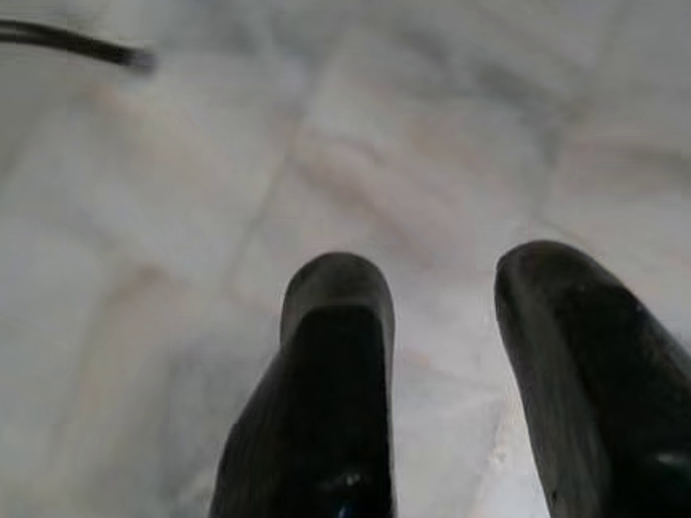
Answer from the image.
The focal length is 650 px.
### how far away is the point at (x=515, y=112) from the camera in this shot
76.2cm

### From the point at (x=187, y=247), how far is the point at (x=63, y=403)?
19.7cm

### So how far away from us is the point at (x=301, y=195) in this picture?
70.2cm

